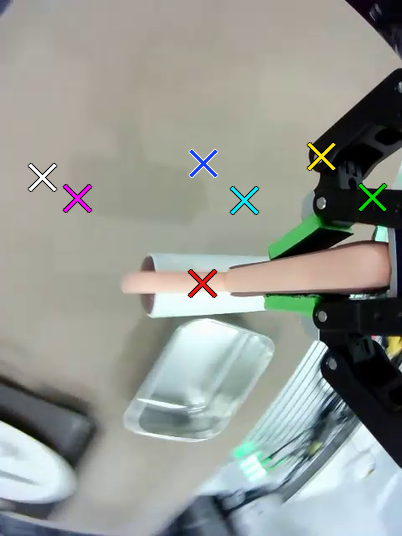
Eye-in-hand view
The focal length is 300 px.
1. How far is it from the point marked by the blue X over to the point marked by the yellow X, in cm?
Approximately 23.4 centimetres.
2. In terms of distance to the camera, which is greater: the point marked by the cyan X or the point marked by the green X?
The point marked by the cyan X.
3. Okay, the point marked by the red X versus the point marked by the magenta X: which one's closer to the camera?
The point marked by the red X.
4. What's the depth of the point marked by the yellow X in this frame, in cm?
Approximately 10.4 centimetres.
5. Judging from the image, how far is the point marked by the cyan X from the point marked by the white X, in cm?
Approximately 22.8 centimetres.
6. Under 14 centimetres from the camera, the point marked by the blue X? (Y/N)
N.
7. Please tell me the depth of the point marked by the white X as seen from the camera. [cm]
Approximately 27.3 centimetres.
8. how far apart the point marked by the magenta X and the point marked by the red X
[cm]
Approximately 20.1 centimetres.
